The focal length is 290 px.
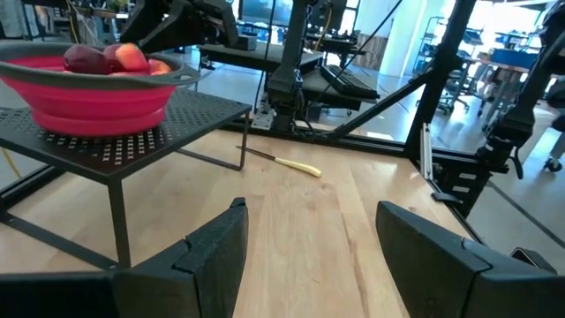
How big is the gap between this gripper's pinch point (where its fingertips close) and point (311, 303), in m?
0.265

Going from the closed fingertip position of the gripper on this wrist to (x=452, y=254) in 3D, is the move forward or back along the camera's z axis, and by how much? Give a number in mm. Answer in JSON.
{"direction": "back", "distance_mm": 44}

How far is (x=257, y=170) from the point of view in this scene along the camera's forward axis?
0.595m

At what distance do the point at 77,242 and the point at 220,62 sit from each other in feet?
3.240

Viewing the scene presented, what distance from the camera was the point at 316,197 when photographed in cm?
53.7

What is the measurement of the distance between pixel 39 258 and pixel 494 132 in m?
0.976

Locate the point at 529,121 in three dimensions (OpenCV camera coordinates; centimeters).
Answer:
(61.3, -10.2, 70.9)

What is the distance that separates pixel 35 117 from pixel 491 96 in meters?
4.976

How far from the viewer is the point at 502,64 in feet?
11.153

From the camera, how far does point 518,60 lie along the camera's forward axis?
10.917 ft

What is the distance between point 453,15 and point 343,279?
61.5 cm

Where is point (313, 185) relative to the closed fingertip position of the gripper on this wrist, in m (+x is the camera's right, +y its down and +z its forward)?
(0.048, 0.027, 0.467)

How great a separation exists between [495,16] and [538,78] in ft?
14.733

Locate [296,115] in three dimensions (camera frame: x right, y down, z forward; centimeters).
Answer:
(3.1, -12.7, 77.7)

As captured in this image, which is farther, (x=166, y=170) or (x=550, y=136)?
(x=550, y=136)

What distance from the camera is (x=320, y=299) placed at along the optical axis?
13.28 inches

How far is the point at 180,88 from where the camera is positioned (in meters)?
0.561

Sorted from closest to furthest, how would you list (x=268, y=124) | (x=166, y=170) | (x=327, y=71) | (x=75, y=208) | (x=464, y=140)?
1. (x=75, y=208)
2. (x=166, y=170)
3. (x=268, y=124)
4. (x=327, y=71)
5. (x=464, y=140)

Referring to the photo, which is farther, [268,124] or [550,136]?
[550,136]

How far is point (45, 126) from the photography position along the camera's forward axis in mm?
301

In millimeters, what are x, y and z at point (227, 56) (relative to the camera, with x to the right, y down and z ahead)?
(-236, -432, 1174)

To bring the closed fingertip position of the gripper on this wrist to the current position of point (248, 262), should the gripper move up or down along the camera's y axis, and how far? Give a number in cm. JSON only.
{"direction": "down", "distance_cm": 11.2}

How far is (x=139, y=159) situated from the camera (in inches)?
11.81

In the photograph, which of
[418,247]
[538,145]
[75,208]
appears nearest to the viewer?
[418,247]

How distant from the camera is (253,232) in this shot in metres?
0.425

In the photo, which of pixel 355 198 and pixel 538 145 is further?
pixel 538 145

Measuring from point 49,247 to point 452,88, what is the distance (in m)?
5.177
